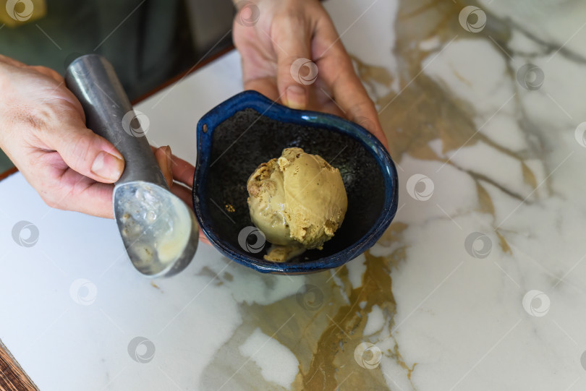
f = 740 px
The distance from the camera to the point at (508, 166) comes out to 598 mm.
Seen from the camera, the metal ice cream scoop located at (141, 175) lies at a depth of 480 mm.
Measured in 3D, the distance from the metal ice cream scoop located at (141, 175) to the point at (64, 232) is 124 mm.
